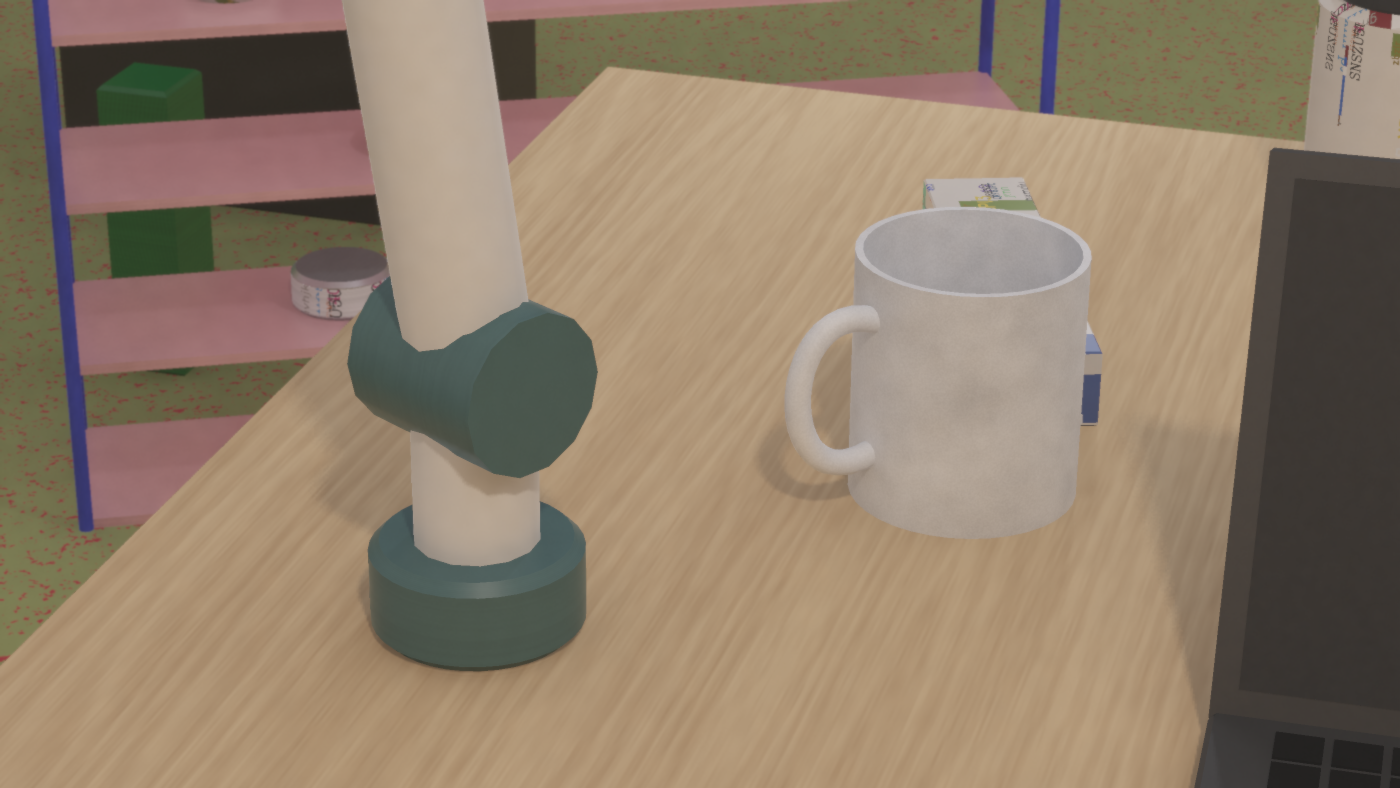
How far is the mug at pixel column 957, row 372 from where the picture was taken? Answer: ~44.4 in.
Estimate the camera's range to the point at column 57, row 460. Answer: ~104.2 in.
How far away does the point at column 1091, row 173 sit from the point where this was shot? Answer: ~59.3 in.
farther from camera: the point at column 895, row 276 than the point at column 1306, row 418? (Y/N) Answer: Y.
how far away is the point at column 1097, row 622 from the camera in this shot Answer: ~43.3 in.
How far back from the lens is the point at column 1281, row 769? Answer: ~38.9 in.
